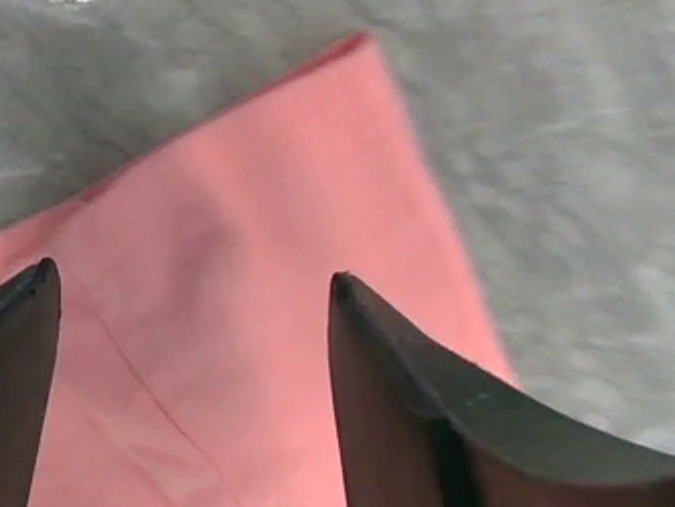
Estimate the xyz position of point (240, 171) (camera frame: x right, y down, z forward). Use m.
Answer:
(-0.027, -0.023, 0.220)

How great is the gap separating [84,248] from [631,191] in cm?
18.3

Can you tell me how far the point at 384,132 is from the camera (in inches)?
9.26

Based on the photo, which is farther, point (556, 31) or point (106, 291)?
point (556, 31)

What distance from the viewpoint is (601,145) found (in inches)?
10.64

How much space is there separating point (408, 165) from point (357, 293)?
115mm

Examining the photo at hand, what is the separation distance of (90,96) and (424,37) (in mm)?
97

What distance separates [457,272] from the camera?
263mm

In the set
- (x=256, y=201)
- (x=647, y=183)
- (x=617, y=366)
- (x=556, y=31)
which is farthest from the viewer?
(x=617, y=366)

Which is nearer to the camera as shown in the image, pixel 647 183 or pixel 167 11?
pixel 167 11

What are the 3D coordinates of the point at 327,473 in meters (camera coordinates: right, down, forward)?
(-0.004, 0.072, 0.269)

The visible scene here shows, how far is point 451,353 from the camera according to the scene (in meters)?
0.11

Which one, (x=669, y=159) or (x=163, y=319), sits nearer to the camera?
(x=163, y=319)

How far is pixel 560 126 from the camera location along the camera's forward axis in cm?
26.1

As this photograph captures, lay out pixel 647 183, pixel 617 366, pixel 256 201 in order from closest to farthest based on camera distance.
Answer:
pixel 256 201 < pixel 647 183 < pixel 617 366

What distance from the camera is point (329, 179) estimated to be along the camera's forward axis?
23.2cm

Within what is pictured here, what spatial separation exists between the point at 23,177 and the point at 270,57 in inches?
2.90

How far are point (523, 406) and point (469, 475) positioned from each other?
2.3 centimetres

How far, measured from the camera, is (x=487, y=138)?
251 mm

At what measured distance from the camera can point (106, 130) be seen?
7.94 inches

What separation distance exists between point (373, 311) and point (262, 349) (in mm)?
123

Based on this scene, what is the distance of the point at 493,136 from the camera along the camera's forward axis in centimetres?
25.2

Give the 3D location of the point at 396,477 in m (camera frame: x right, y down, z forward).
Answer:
(0.006, 0.026, 0.096)
